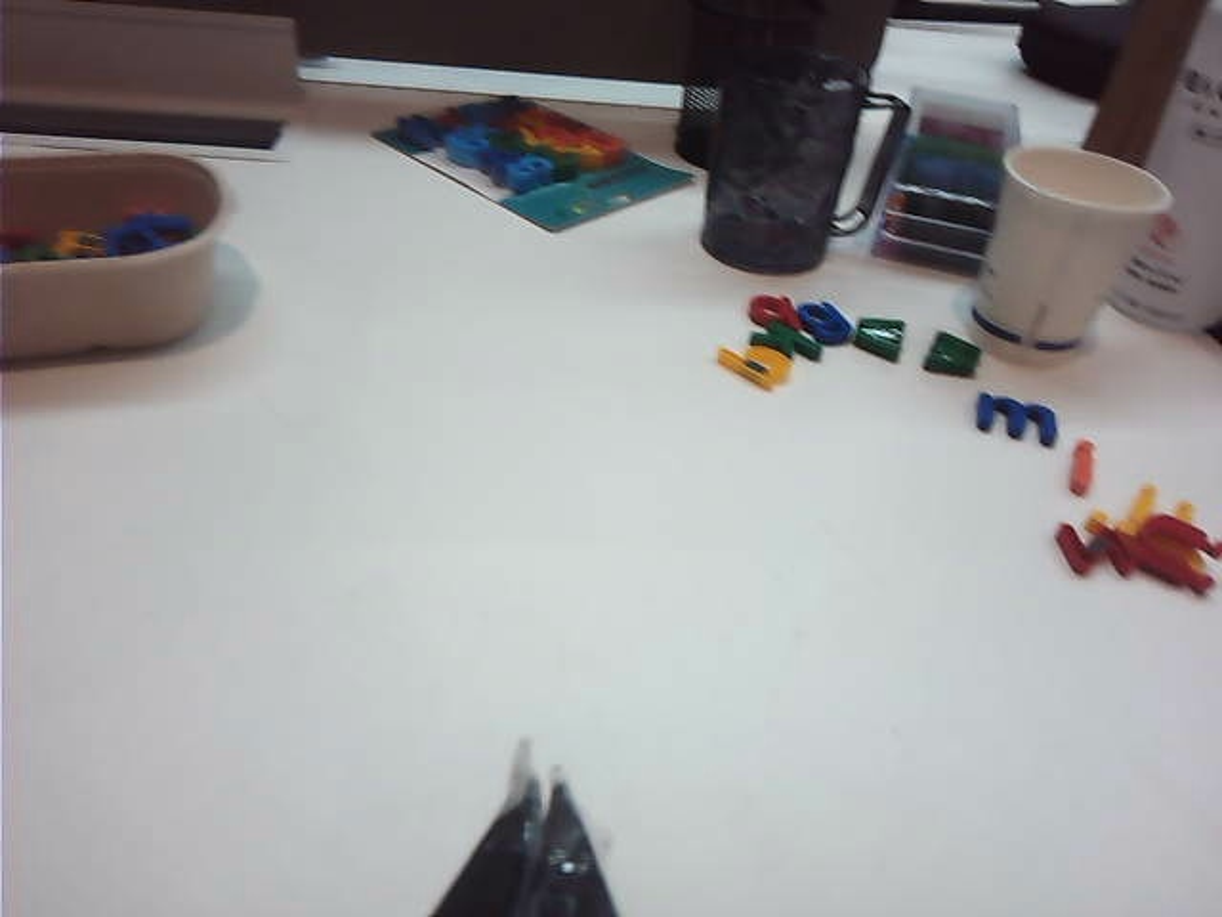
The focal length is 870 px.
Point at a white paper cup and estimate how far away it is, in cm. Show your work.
Location: (1060, 245)
Edge pixels: (1049, 354), (1093, 154)
Size in pixels = √((1093 − 1049)² + (354 − 154)²) = 205 px
True size ≈ 9.6 cm
Depth = focal length × true size / size in pixels = 870 × 9.6 / 205 = 40.7 cm
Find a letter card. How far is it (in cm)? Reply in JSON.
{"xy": [526, 153], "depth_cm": 54.4}
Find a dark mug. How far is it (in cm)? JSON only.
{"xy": [785, 170], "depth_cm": 43.9}
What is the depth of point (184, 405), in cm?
33.9
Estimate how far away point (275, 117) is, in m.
0.582
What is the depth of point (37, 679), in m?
0.241
